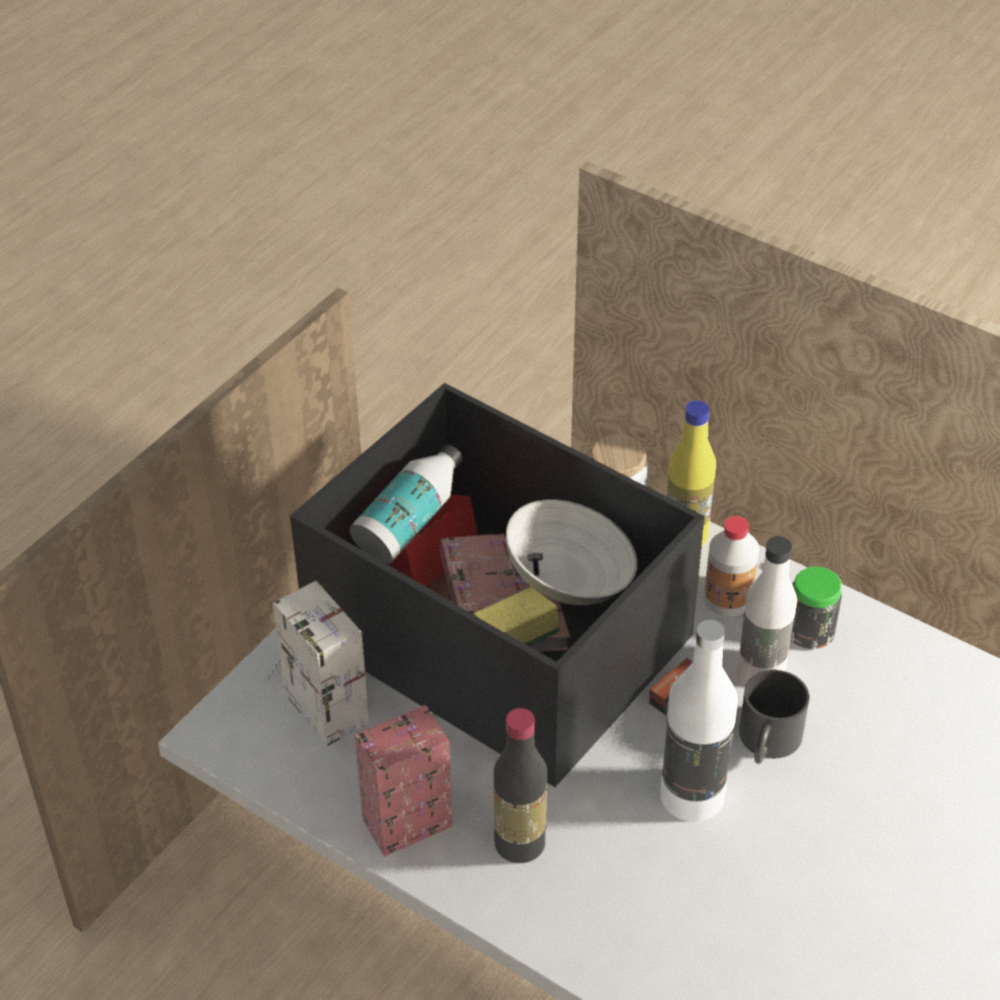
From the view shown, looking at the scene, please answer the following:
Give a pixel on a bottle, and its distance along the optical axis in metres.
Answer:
(768, 614), 2.294 metres

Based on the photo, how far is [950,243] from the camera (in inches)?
160.84

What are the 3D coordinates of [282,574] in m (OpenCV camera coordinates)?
(-0.337, 0.116, 2.965)

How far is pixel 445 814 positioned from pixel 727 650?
44.8 cm

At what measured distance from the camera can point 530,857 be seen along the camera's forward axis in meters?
2.209

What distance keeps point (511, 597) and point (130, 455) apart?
154.7 cm

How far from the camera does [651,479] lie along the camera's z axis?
2.992 metres

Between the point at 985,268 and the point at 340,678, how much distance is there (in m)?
2.248

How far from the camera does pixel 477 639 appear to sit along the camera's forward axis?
2.200 meters

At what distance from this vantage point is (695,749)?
84.83 inches

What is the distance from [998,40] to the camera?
4643 mm

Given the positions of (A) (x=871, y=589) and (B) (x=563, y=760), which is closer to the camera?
(B) (x=563, y=760)

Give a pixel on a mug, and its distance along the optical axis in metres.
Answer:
(773,714), 2.359 metres

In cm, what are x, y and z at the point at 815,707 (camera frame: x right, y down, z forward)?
(39.1, 25.7, 237.2)

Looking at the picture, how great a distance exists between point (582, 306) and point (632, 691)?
0.714m

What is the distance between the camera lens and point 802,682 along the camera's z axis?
7.557 ft

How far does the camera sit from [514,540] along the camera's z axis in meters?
2.352

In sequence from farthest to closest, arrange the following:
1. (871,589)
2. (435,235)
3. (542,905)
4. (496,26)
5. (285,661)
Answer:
(496,26) > (435,235) > (871,589) > (285,661) > (542,905)

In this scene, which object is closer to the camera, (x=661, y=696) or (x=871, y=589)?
(x=661, y=696)
